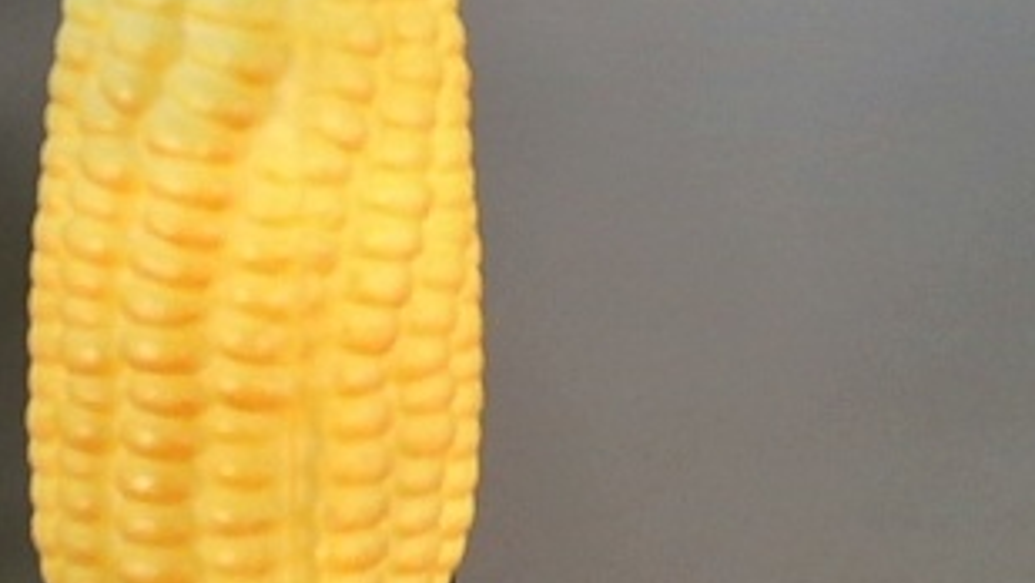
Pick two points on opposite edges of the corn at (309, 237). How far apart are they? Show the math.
True size ≈ 4.0 cm
Opposite edges: (35, 237), (477, 237)
Size in pixels = 477 - 35 = 442 px
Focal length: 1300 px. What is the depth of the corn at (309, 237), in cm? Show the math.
Distance from the camera = focal length * true size / size in pixels = 1300 * 4.0 / 442 = 11.8 cm
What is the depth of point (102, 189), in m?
0.111
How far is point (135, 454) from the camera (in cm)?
11.3
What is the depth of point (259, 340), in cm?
10.9
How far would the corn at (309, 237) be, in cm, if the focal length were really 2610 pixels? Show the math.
Distance from the camera = focal length * true size / size in pixels = 2610 * 4.0 / 442 = 23.6 cm
